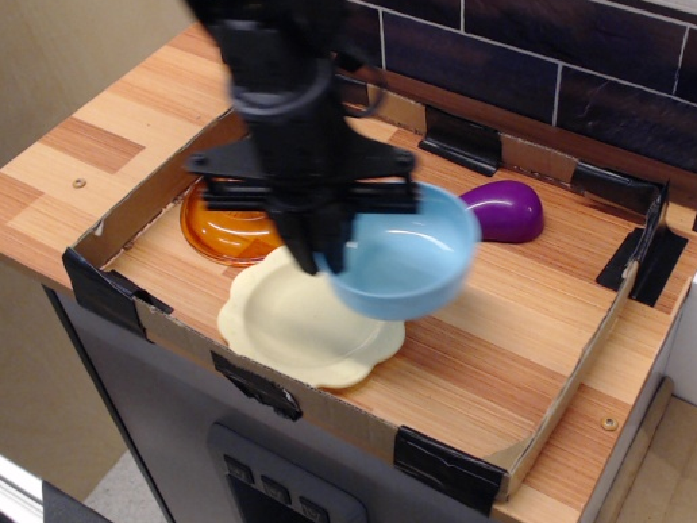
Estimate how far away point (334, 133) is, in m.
0.35
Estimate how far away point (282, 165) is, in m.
0.34
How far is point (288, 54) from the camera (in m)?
0.30
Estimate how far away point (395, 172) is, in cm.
34.6
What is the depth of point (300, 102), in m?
0.31
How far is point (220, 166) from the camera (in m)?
0.36
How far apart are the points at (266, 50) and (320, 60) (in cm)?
2.2
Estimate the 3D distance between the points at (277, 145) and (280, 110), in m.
0.03
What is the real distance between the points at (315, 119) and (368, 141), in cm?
3.9
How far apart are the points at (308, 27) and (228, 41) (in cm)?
3.1
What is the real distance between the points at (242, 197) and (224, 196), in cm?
0.8
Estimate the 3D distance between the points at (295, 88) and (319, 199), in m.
0.07
